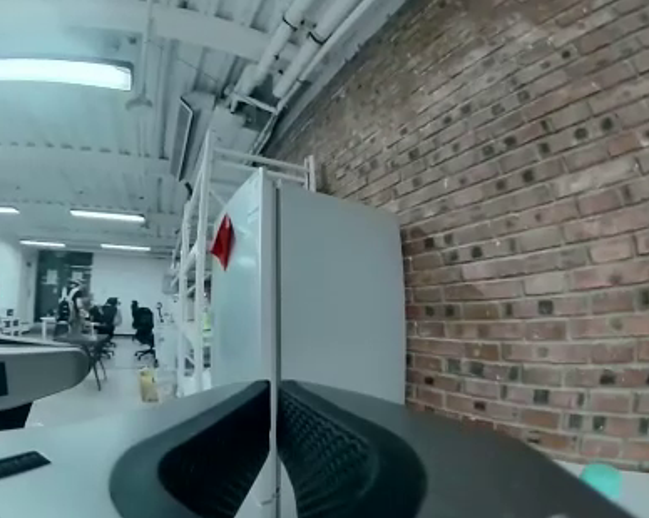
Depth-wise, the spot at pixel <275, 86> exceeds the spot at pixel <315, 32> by 0.3 m.
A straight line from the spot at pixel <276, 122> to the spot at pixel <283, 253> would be 1.9 m long.
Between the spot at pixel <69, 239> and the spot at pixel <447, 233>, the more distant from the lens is the spot at pixel <69, 239>.
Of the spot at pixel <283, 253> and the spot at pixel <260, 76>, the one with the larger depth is the spot at pixel <260, 76>.
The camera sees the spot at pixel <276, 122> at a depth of 2.0 m.
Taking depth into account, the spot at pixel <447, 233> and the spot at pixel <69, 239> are 5.5 m apart.
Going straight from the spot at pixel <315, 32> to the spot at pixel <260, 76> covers 0.4 m.
